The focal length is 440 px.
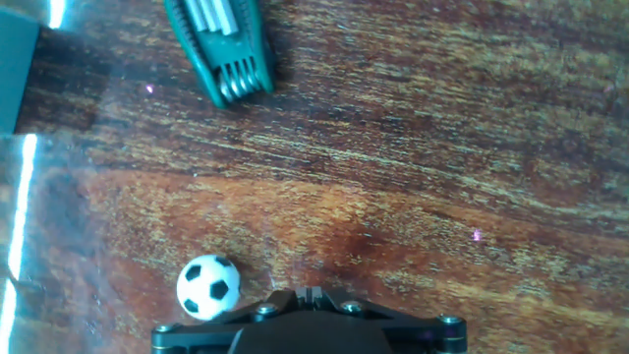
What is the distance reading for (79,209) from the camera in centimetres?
27.1

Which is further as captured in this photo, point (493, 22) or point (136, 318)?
point (136, 318)

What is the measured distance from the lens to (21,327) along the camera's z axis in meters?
0.281

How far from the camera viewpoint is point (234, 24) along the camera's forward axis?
23.9cm

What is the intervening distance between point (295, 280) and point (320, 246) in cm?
2.7

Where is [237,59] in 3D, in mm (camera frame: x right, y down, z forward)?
(-45, -63, 248)

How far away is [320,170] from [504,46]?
12.8cm

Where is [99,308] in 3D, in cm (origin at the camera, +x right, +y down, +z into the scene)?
(-13.6, 8.5, 27.8)

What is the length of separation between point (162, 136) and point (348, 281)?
5.62 inches

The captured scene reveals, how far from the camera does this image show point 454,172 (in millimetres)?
265

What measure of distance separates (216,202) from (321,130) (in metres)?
0.077

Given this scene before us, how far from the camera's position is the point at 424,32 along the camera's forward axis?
0.844 ft

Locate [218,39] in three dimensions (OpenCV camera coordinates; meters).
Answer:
(-0.054, -0.073, 0.245)

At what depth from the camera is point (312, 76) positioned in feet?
0.854

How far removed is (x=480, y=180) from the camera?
26.5cm

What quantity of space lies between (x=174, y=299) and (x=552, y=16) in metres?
0.280

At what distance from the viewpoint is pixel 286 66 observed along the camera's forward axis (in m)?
0.260

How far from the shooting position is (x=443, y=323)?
0.118 meters

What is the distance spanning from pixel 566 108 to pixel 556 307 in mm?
120
